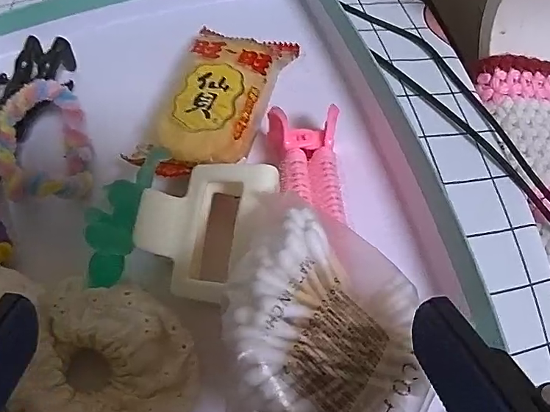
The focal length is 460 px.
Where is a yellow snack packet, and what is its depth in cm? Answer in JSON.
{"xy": [206, 120], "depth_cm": 18.8}
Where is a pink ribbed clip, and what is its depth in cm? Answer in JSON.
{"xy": [305, 153], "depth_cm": 18.5}
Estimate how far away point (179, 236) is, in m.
0.16
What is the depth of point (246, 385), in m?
0.10
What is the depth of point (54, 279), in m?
0.18
